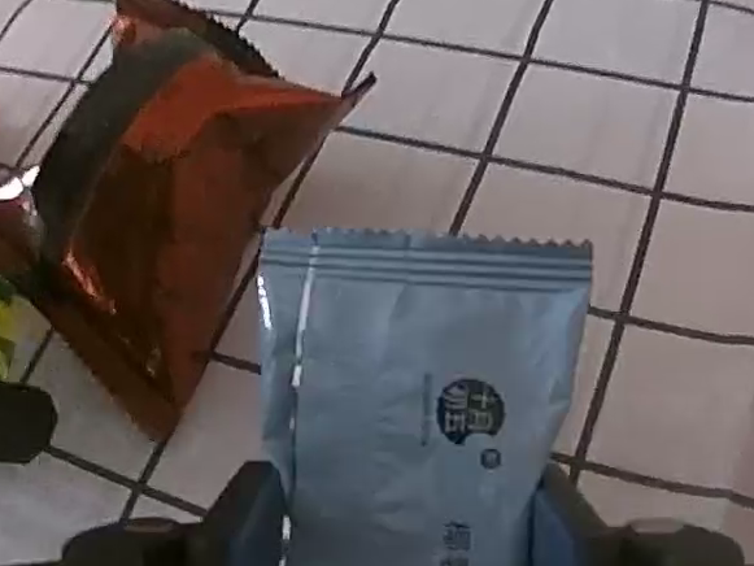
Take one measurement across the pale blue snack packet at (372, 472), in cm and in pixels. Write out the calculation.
Actual span ≈ 3.9 cm
Edge pixels: (275, 467), (538, 481)
Apparent span = √((538 - 275)² + (481 - 467)²) = 263 px
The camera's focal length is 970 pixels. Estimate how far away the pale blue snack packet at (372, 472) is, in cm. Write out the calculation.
Distance = focal length × actual span / apparent span = 970 × 3.9 / 263 = 14.4 cm
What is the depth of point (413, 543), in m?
0.138
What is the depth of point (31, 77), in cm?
31.2
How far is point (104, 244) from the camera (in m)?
0.215
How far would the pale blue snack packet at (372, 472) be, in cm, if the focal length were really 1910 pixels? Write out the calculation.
Distance = focal length × actual span / apparent span = 1910 × 3.9 / 263 = 28.3 cm
